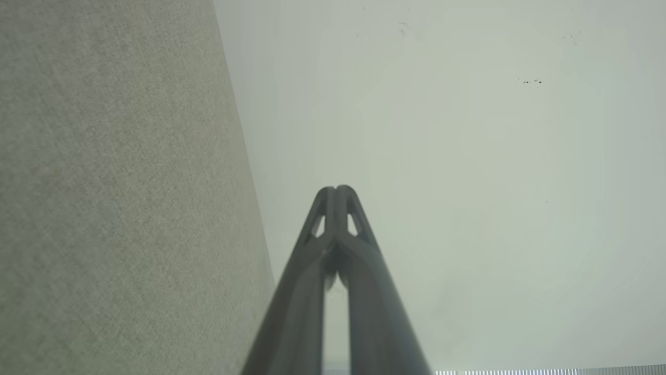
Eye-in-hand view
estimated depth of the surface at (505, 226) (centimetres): 77.8
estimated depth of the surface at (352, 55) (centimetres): 54.6
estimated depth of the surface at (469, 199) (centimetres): 73.3
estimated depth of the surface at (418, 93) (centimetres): 58.4
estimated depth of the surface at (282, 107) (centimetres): 60.7
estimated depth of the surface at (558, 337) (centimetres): 90.2
